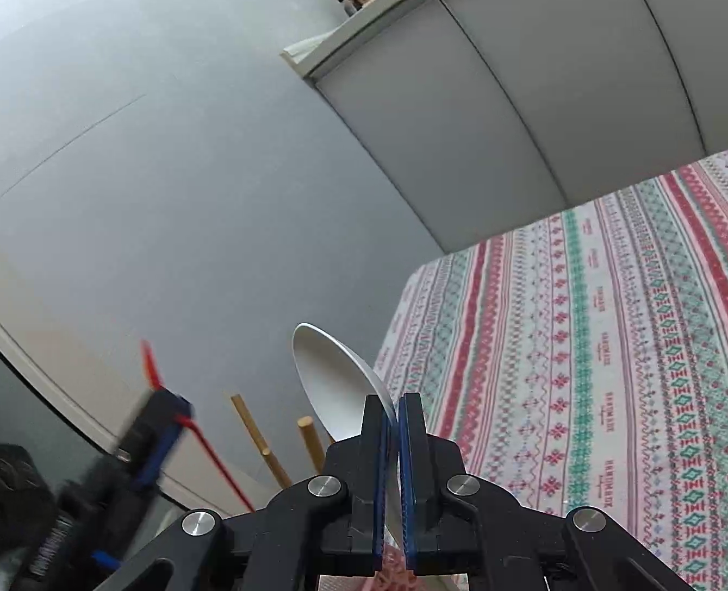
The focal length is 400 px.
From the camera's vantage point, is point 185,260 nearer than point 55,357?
No

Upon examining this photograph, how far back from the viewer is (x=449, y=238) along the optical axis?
113.2 cm

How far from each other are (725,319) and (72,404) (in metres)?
0.638

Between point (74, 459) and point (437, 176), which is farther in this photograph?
point (437, 176)

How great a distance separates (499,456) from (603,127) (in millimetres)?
780

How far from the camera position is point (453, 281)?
0.595 meters

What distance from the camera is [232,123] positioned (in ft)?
2.403

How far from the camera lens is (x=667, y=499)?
196 millimetres

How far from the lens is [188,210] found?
628 millimetres

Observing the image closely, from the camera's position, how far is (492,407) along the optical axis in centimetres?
38.3

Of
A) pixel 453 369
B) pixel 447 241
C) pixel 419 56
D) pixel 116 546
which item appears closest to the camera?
pixel 116 546

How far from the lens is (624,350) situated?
0.314 metres

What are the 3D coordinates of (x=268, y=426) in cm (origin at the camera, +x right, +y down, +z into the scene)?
(-16.0, 21.6, 63.7)

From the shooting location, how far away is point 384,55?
0.821 meters

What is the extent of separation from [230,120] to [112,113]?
0.822ft

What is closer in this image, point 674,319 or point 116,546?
point 116,546

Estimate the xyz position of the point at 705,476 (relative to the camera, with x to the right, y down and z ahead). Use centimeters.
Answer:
(23.4, 12.7, 18.4)

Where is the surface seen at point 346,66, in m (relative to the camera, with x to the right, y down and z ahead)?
(-0.051, -0.554, 0.871)

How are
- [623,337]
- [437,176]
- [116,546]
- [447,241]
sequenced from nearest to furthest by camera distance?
[116,546], [623,337], [437,176], [447,241]

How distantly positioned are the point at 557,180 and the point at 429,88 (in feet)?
1.240

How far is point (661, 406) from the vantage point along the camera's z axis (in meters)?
0.252

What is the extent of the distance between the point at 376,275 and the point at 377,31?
0.574m

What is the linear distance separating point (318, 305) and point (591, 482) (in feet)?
1.995
